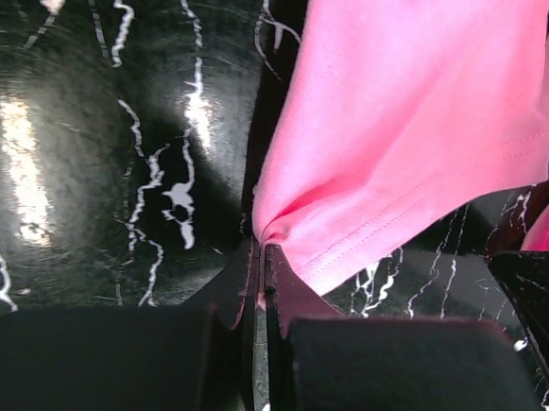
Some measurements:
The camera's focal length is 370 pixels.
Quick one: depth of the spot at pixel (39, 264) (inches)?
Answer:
4.9in.
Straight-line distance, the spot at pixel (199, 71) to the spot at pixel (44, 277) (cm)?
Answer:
9.0cm.
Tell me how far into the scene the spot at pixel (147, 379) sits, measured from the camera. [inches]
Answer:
1.6in.
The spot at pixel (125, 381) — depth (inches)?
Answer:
1.4in.
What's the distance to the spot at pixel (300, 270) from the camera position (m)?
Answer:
0.110m.
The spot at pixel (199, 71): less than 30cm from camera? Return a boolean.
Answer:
True
